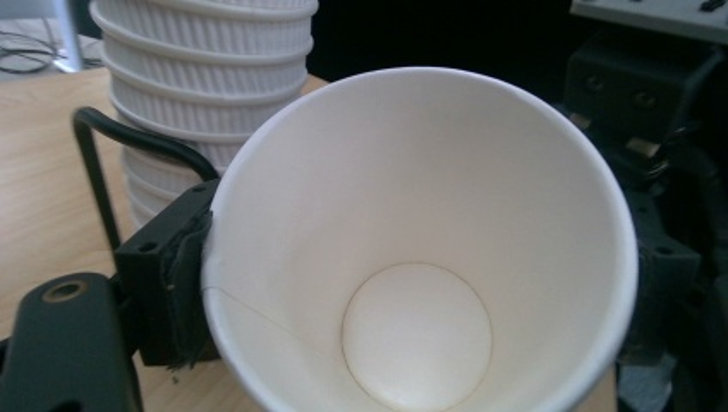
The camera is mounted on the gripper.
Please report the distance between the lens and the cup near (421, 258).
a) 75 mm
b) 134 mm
b)
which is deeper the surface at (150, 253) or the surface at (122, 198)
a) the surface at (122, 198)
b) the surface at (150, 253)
a)
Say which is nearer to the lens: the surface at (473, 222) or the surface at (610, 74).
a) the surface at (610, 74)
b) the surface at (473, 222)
b)
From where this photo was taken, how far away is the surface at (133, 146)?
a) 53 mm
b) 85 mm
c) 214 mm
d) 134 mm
d)
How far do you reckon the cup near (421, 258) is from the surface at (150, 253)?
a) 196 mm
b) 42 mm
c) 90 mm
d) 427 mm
c)
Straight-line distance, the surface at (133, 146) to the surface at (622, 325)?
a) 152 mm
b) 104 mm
a)
